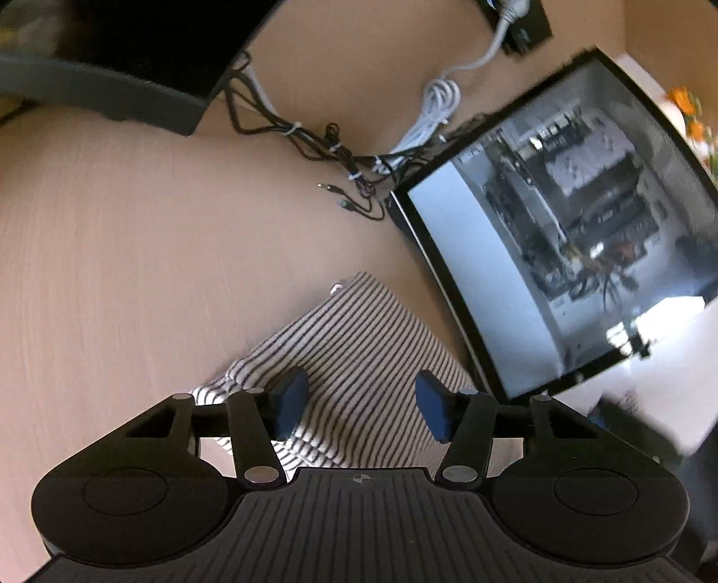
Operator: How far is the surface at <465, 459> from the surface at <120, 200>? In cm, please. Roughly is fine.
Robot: ~22 cm
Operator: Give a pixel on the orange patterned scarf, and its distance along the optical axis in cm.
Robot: I don't see any orange patterned scarf in this image.
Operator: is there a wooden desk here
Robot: yep
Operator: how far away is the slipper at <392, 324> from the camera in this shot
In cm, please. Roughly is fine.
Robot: I can't see the slipper here.
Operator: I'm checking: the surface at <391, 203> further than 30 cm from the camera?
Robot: yep
